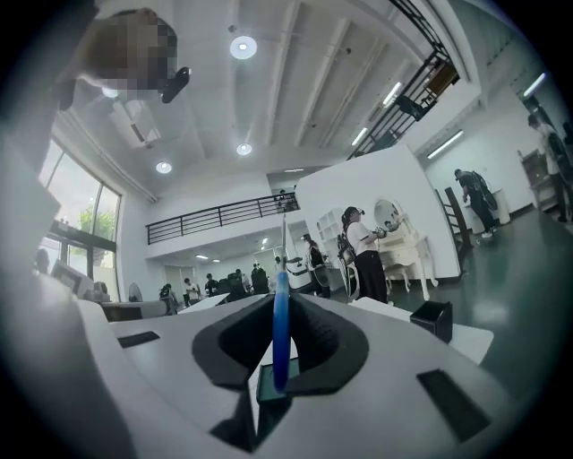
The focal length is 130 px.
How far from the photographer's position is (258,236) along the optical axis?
5196 millimetres

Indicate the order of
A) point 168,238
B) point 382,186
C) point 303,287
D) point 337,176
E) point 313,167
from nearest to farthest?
point 382,186 → point 337,176 → point 303,287 → point 168,238 → point 313,167

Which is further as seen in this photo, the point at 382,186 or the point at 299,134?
the point at 299,134

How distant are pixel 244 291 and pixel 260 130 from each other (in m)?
5.945

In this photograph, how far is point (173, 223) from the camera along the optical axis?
420.1 cm

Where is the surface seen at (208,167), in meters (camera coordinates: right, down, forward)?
(-3.235, -2.519, 4.992)

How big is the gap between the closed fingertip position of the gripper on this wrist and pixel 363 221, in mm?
2804

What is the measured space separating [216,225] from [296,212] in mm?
2990

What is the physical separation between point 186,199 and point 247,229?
2.818m

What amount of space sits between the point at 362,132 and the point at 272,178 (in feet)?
16.351

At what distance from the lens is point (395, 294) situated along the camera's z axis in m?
1.686

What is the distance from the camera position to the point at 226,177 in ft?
16.652

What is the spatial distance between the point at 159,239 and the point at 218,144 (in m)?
4.353

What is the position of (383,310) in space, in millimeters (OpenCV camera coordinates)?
(456, 387, 485)

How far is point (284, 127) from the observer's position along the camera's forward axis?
5008 mm

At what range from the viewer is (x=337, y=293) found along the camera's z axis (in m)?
2.703

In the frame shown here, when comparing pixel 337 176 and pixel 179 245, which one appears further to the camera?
pixel 179 245

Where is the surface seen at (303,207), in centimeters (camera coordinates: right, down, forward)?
(66.9, -68.8, 471.7)

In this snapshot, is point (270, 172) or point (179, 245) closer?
point (179, 245)

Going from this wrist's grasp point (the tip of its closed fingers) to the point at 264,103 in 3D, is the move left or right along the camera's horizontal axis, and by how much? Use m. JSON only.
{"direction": "left", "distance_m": 0.717}

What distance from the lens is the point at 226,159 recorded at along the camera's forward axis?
5229mm

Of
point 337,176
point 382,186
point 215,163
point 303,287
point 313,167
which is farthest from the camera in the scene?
point 313,167

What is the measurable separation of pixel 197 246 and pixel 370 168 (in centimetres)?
515.3

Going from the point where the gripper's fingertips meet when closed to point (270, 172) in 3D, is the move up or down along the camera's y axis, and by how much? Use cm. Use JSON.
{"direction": "up", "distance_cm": 239.6}

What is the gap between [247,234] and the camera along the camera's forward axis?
4.540m

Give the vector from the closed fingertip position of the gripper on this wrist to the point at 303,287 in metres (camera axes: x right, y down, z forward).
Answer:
(0.525, 1.597, 3.396)

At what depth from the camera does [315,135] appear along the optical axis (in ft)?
18.435
